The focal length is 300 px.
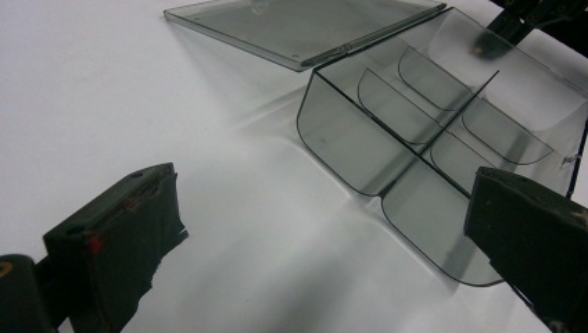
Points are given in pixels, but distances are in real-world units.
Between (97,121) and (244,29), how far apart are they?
0.414 ft

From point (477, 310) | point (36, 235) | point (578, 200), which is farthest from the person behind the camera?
point (578, 200)

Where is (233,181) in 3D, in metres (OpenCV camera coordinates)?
(-0.029, 0.007, 0.146)

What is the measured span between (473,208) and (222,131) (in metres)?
0.121

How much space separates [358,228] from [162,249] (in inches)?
3.77

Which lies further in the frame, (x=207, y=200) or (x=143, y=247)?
(x=207, y=200)

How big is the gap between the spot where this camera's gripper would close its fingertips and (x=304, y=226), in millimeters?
35

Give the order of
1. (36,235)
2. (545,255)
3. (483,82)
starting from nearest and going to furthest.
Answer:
(545,255) → (36,235) → (483,82)

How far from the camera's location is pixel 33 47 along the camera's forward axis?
0.529ft

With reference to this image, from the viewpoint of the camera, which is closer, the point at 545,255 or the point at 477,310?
the point at 545,255

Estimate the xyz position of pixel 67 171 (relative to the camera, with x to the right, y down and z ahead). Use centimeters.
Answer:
(-9.6, 0.2, 12.7)

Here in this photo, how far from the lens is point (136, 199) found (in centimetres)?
6.8

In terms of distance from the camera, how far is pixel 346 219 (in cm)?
14.9

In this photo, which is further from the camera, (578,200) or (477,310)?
(578,200)

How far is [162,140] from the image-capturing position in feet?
0.487

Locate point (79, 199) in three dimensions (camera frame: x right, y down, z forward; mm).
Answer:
(-87, 13, 122)

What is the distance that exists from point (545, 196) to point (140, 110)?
6.57 inches

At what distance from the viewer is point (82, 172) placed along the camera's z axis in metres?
0.128

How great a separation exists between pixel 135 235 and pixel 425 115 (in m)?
0.205

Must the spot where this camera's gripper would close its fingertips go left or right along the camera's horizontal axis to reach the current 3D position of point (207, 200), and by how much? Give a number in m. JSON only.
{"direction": "left", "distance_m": 0.049}

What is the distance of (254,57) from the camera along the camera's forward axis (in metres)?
0.206

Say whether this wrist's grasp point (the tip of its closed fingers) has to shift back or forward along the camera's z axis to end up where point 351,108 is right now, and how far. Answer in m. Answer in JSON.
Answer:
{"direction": "forward", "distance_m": 0.020}

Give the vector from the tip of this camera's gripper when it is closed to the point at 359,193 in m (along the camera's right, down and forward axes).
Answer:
(0.026, 0.007, 0.047)

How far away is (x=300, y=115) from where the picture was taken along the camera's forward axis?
0.521 feet

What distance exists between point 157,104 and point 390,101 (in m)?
0.153

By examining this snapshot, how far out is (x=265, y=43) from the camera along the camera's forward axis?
21.9cm

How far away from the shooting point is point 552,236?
0.211ft
